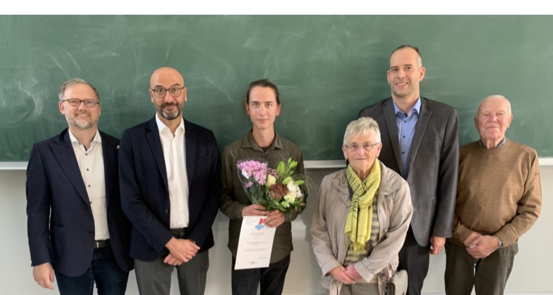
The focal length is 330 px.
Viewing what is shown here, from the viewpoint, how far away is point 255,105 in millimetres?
2215

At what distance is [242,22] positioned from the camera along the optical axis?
2547 mm

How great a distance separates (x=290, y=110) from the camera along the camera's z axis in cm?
265

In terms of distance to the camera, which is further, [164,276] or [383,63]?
[383,63]

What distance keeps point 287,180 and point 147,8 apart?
175 cm

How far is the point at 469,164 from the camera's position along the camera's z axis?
239 cm

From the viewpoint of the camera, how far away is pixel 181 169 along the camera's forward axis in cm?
221

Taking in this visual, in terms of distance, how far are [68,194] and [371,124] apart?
1.94 m

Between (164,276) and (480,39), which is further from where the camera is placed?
(480,39)

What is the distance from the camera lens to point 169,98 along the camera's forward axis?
6.96 ft

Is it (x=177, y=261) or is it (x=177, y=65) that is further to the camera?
(x=177, y=65)

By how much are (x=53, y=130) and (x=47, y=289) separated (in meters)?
1.39

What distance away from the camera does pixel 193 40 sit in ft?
8.32

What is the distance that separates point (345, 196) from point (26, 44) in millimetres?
2609

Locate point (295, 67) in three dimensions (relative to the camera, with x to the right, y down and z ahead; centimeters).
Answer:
(15, -64, 260)

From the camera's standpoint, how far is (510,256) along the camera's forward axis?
94.1 inches

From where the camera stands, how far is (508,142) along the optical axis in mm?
2365

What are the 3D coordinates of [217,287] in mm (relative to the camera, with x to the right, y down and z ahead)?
(-520, 1236, 2898)

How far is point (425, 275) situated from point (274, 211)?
1.24 meters

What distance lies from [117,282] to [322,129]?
187 centimetres

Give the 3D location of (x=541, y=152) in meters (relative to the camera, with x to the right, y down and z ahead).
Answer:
(2.22, 0.04, 2.76)
